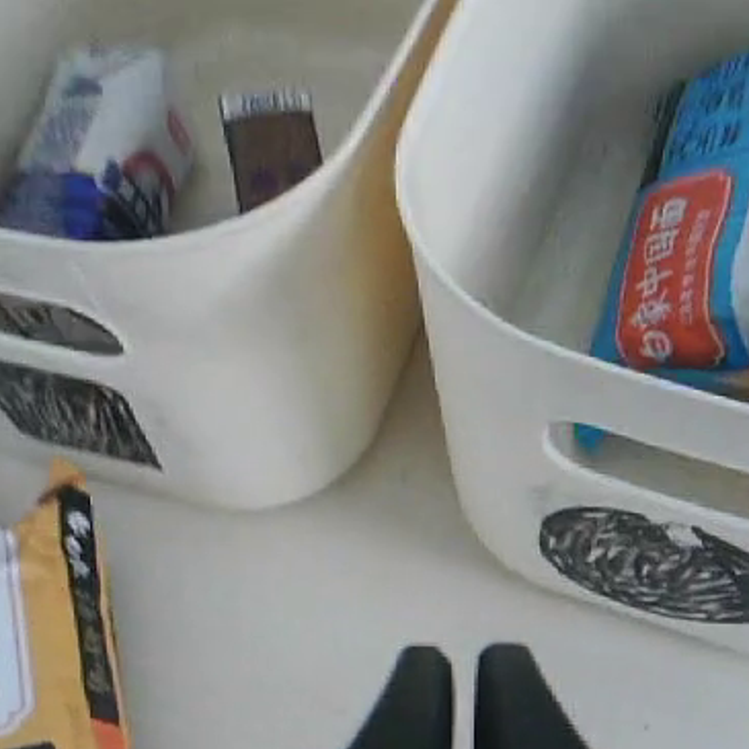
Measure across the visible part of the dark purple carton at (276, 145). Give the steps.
True span ≈ 3.0 cm
Edge pixels: (229, 155), (316, 137)
Span in the image = √((316 − 229)² + (155 − 137)²) = 89 px
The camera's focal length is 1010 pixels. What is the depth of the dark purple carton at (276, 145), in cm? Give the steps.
Depth = focal length × true span / span in the image = 1010 × 3.0 / 89 = 34.0 cm
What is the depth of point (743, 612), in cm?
28.1
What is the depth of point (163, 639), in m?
0.33
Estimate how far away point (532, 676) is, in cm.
10.5
